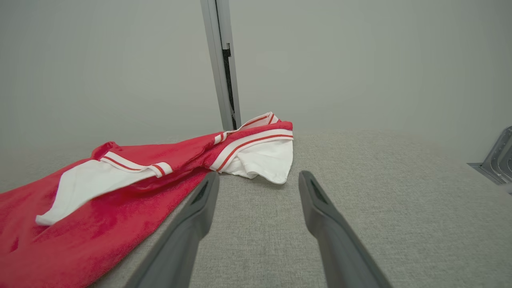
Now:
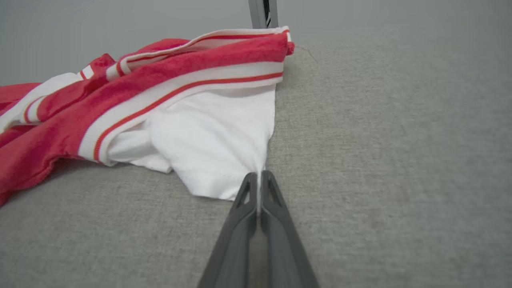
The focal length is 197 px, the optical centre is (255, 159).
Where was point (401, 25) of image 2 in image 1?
[306, 137]
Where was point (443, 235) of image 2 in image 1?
[276, 272]
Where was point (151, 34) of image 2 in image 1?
[135, 112]
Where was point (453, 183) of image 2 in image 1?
[291, 244]
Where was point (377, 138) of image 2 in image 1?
[261, 217]
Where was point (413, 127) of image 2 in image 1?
[282, 211]
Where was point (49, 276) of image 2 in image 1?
out of view
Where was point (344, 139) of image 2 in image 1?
[244, 217]
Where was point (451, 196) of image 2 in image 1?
[287, 251]
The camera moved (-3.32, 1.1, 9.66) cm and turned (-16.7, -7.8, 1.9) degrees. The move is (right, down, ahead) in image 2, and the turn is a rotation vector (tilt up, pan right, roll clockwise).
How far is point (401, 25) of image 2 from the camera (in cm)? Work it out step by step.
In image 1: (306, 137)
Lens distortion: too large to triangulate
Depth by eye ≈ 21.6 cm
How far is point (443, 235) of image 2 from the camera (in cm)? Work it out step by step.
In image 1: (276, 272)
Lens distortion: too large to triangulate
Depth by eye ≈ 7.5 cm
